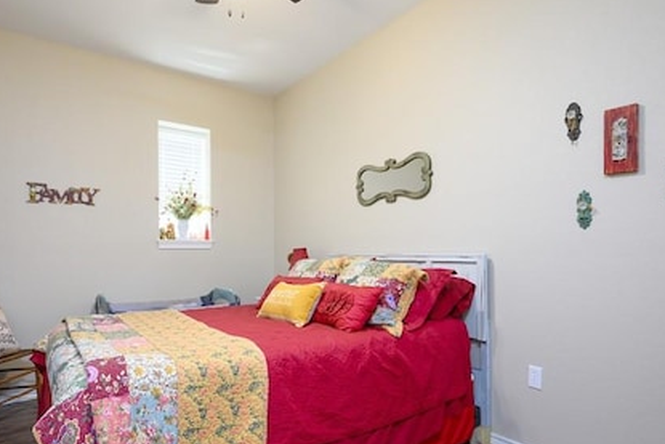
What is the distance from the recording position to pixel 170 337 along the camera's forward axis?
6.68ft

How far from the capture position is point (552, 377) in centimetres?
226

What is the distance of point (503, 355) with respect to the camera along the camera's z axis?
8.20 feet

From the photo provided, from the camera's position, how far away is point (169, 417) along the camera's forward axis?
1430 mm

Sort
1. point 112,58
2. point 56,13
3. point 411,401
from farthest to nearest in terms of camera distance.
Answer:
point 112,58
point 56,13
point 411,401

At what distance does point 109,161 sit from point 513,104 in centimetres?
330

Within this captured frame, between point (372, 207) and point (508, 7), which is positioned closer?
point (508, 7)

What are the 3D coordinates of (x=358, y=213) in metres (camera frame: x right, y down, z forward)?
(0.22, -0.06, 3.65)

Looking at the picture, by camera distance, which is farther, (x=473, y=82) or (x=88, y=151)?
(x=88, y=151)

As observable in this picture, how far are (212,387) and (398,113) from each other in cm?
247

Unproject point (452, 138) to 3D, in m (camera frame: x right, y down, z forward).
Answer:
(0.80, -0.54, 2.89)

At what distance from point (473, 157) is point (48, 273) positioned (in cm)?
343

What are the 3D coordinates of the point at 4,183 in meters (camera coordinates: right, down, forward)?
(-2.61, -0.30, 3.36)

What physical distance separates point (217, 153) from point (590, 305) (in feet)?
11.8

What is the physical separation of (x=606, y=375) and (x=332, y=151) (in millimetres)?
2741

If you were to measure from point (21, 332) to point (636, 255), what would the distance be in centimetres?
420

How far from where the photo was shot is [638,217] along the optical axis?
200 centimetres

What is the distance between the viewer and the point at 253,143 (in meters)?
4.75

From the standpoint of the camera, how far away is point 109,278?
3.74 metres

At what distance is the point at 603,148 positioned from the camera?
7.03ft

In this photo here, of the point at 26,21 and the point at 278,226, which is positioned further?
the point at 278,226

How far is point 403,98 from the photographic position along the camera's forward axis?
129 inches

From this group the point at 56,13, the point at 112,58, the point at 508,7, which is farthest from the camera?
the point at 112,58
